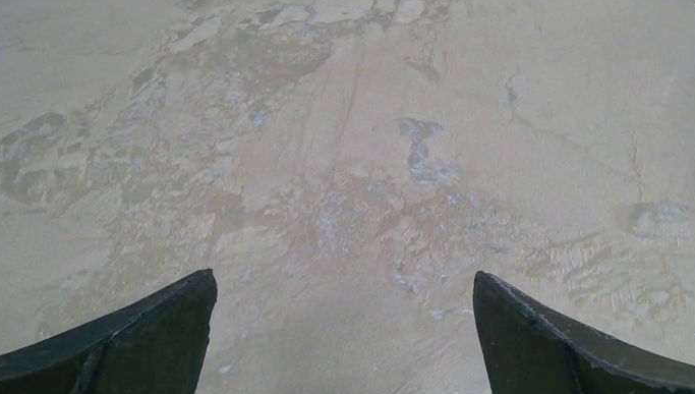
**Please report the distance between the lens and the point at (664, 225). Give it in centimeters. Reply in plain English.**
Depth: 27 cm.

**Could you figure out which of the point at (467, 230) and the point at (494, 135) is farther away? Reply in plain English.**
It's the point at (494, 135).

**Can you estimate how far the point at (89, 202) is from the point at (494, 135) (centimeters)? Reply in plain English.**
The distance is about 27 cm.

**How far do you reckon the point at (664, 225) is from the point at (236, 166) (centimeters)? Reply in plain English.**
Roughly 28 cm in a straight line.

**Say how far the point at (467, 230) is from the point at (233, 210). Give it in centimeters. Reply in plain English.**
Around 14 cm.

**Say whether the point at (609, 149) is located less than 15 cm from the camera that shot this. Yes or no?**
No.

